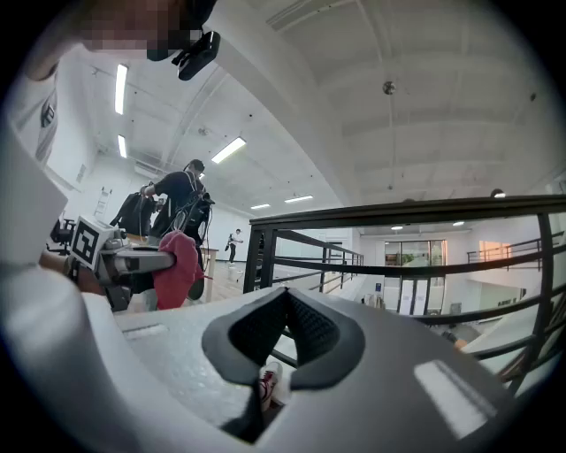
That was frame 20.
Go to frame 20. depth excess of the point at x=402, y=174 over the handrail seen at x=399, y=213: 2.54 m
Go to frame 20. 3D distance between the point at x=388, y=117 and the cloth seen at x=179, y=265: 3.31 m
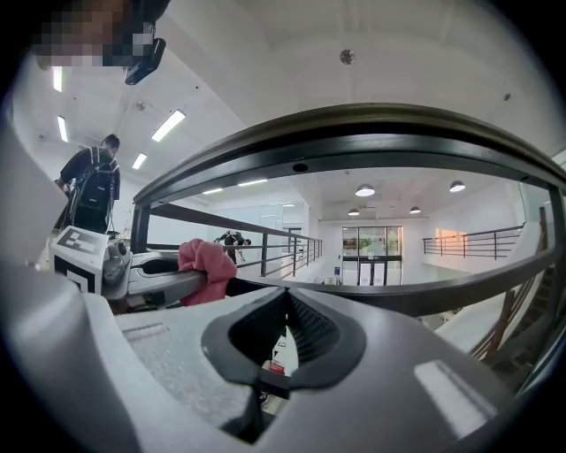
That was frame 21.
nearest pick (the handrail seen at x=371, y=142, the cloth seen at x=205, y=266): The handrail
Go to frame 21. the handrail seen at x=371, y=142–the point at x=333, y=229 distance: 6.95 m
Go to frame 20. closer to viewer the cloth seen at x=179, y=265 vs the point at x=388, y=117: The cloth seen at x=179, y=265
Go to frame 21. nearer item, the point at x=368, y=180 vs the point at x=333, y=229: The point at x=368, y=180
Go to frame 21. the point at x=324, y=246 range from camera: 6.68 m
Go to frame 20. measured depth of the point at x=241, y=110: 2.18 m
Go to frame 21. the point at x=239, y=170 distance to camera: 0.19 m
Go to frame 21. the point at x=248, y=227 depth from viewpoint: 1.24 m
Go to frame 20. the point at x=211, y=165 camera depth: 3.89 m
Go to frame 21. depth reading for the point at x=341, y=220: 6.76 m
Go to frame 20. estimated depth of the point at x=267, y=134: 2.79 m
